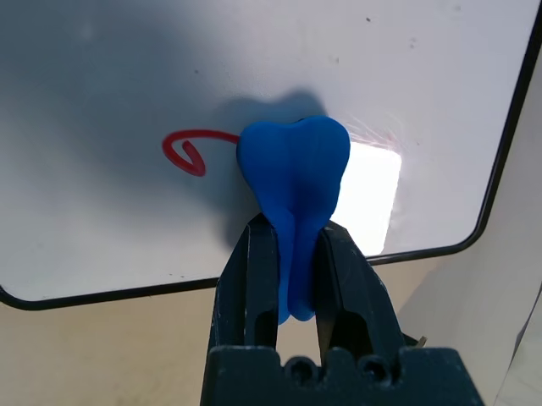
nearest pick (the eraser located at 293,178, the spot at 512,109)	eraser located at 293,178
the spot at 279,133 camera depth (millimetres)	99
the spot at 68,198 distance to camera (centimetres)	12.3
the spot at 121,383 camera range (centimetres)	18.5
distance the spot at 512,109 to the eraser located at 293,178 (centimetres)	9.6
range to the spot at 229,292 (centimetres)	8.5
